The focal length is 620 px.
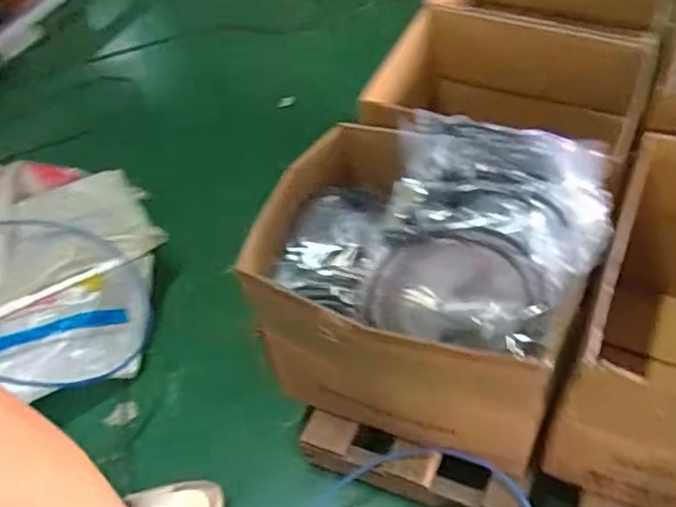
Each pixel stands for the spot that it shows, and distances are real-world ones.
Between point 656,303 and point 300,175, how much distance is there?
0.782 metres

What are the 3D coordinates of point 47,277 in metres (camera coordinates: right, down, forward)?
(-0.579, 0.052, 1.373)

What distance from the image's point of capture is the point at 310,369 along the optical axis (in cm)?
102.9

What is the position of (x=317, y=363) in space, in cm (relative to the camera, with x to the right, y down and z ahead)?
(-2.9, 17.6, 99.7)

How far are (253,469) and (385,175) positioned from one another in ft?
2.106

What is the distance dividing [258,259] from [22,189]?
87.4cm

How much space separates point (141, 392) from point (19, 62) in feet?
5.049

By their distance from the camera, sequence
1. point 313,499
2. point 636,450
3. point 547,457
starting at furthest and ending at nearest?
point 313,499 > point 547,457 > point 636,450

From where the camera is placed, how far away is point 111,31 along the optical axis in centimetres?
250.8

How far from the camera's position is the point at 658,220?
1127 mm

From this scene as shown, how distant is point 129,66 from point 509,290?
1838 millimetres

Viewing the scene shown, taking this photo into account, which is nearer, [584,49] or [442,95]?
[584,49]

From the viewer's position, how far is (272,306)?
897 mm

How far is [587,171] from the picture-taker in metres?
0.872

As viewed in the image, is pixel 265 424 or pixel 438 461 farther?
pixel 265 424

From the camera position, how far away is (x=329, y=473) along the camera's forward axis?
3.971 ft

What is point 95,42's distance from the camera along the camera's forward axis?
2.530 m

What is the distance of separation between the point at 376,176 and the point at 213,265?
1.973ft

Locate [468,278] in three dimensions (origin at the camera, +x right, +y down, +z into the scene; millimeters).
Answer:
(187, 37, 872)

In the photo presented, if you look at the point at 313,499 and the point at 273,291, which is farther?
the point at 313,499

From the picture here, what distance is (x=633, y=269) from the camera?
4.013ft

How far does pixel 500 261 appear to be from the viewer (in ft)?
2.750

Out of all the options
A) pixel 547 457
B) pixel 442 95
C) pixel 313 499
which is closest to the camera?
pixel 547 457
